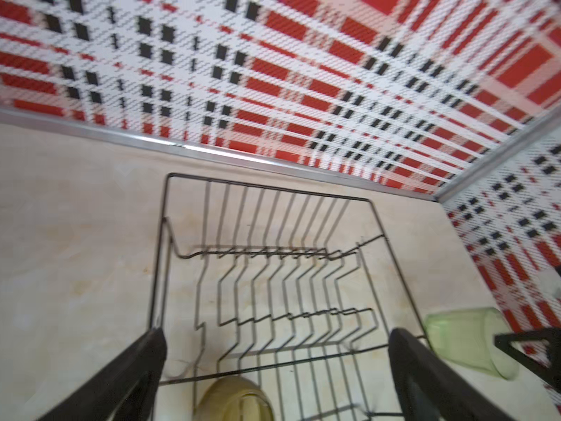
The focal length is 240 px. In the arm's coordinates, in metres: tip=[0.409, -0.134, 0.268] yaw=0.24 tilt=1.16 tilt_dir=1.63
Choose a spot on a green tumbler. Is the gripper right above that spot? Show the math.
Green tumbler: at (461, 331)
Spot straight below the gripper: (193, 387)
Error right in the picture ≈ 0.348 m
Error up in the picture ≈ 0.058 m
Picture right, in the arm's axes = (cos(yaw), sin(yaw)) = (cos(0.24), sin(0.24)) = (0.971, 0.238)
Picture up, in the arm's axes = (-sin(yaw), cos(yaw)) = (-0.238, 0.971)
Move = error right * picture right + error up * picture up = 0.348 * (0.971, 0.238) + 0.058 * (-0.238, 0.971) = (0.324, 0.139) m
Goal = tip + move = (0.409, -0.134) + (0.324, 0.139) = (0.733, 0.005) m
Length of the move = sqrt(0.324^2 + 0.139^2) = 0.353 m
Lined up (within 0.02 m)? 0.353 >= 0.02, so no
